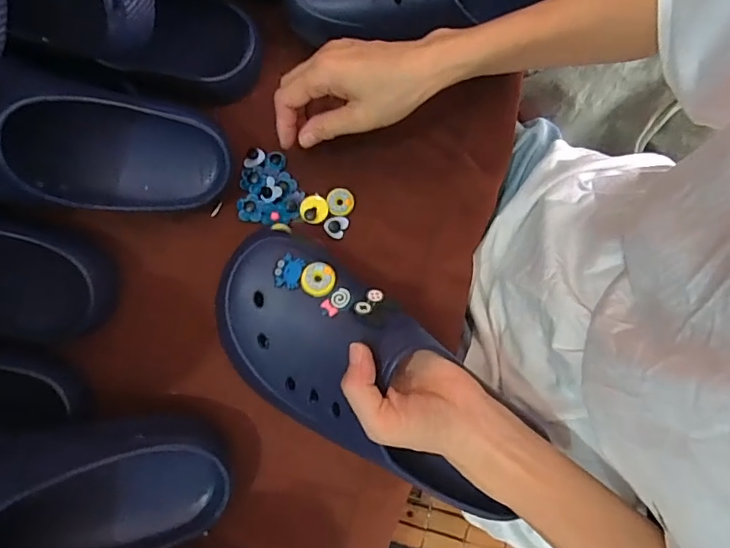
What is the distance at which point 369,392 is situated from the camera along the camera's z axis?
0.316 meters

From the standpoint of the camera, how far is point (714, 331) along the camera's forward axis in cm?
25.3

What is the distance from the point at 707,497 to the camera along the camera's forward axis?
9.74 inches

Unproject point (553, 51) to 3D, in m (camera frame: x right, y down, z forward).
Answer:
(0.141, -0.168, 0.378)

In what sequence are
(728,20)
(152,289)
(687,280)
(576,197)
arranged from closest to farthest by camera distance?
(687,280)
(728,20)
(152,289)
(576,197)

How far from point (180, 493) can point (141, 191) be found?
23.5cm

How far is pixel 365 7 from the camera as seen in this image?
1.375 feet

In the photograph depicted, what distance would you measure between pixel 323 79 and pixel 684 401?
11.46 inches

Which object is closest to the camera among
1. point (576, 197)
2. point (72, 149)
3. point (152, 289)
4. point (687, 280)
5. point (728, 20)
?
point (687, 280)

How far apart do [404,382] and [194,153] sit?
249 mm

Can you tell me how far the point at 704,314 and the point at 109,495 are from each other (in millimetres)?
382

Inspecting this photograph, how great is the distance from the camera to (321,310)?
36.2 cm

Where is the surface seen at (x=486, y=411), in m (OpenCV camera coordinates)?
(0.079, 0.089, 0.344)

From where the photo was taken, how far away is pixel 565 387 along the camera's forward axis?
0.415m

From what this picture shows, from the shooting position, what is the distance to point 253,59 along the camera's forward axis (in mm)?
429

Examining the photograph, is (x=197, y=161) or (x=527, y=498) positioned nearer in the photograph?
(x=527, y=498)

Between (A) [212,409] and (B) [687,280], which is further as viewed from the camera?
(A) [212,409]

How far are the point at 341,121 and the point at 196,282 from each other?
0.628ft

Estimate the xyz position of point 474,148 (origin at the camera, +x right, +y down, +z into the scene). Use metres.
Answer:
(0.098, -0.115, 0.460)

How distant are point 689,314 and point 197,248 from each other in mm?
367

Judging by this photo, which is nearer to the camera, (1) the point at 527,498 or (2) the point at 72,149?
(1) the point at 527,498

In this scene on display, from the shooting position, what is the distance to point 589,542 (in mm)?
335

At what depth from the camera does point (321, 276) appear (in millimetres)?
369
